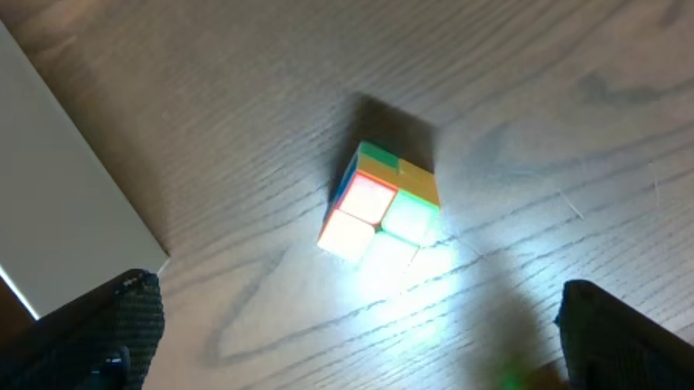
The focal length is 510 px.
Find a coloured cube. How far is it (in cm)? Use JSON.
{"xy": [386, 199], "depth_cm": 26.2}
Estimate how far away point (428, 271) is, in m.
0.327
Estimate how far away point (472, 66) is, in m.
0.289
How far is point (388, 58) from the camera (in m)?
0.291
